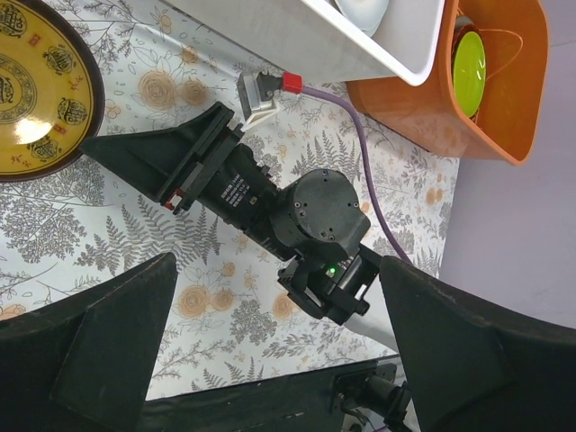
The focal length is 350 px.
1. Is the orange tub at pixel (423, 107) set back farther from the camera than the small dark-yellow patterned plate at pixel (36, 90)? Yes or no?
Yes.
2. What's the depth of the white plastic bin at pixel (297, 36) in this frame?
Approx. 33.4 centimeters.
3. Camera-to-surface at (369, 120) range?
Approx. 59.7 centimeters.
